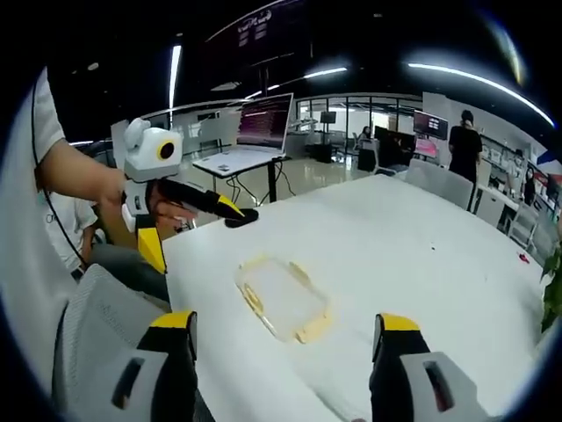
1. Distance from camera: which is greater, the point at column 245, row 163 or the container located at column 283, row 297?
The point at column 245, row 163.
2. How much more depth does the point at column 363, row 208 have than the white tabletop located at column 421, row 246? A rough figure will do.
Approximately 20 cm.
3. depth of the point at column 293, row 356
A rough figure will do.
Approximately 21 cm.
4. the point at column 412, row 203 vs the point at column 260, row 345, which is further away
The point at column 412, row 203.
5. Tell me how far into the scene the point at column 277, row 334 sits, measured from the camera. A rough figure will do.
Approximately 24 cm.
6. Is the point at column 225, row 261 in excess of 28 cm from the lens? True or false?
True.
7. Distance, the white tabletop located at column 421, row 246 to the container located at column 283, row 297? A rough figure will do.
Approximately 40 cm.
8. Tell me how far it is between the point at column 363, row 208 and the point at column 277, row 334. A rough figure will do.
Approximately 50 cm.
